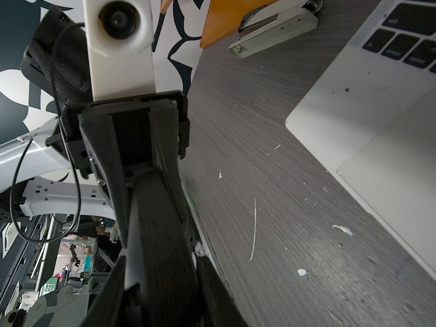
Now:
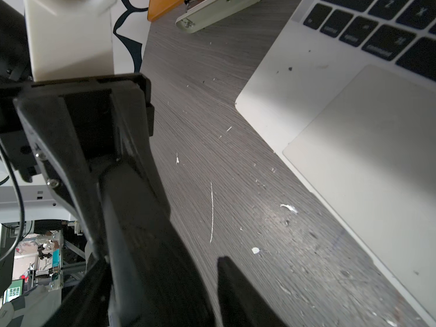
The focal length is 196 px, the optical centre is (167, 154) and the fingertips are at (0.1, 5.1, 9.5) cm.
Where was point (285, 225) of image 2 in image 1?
[337, 247]
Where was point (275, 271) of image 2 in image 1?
[324, 297]
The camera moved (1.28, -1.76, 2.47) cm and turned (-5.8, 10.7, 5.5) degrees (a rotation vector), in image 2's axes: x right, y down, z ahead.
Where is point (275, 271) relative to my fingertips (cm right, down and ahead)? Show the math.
In image 1: (324, 297)
Lens distortion: small
Without the rotation = (324, 297) rotated by (5.8, -10.7, -5.5) degrees = (274, 243)
Parallax in y = 243 - 271 = -28 px
Pixels from centre = 243 - 154 = 89 px
Depth = (focal length · move down - pixels from centre · move ahead) / parallax = (196 · (-1.76) - 89 · 2.47) / (-28) = (-344.96 - 219.83) / (-28) = -564.79 / (-28) = 20.2 cm
Right of the camera ≈ 11.2 cm
Down from the camera ≈ 11.4 cm
Offset = (right, down, depth) - fingertips = (11.2, 11.4, 20.2) - (0.1, 5.1, 9.5) = (11.1, 6.3, 10.7) cm
Between the fingers? no
